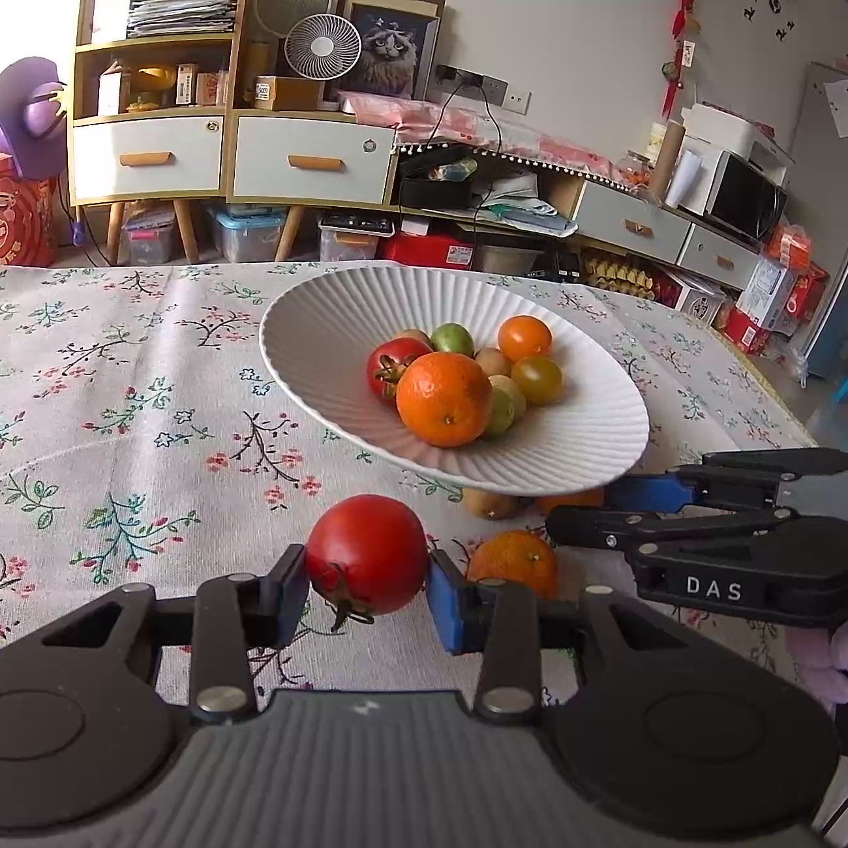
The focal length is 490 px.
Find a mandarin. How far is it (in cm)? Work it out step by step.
Pixel: (444, 393)
Edges: (396, 395), (490, 403)
Apparent size = √((490 - 396)² + (403 - 395)²) = 94 px
Actual size ≈ 4.0 cm
Depth = focal length × actual size / apparent size = 490 × 4.0 / 94 = 20.9 cm
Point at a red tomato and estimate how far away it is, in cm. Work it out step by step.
Pixel: (368, 548)
Edges: (312, 582), (423, 530)
Apparent size = √((423 - 312)² + (582 - 530)²) = 123 px
Actual size ≈ 3.6 cm
Depth = focal length × actual size / apparent size = 490 × 3.6 / 123 = 14.3 cm
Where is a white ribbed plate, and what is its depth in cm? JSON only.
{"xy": [321, 331], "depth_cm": 26.3}
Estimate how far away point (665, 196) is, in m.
1.17
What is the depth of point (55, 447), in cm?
20.5
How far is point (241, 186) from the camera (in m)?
0.98
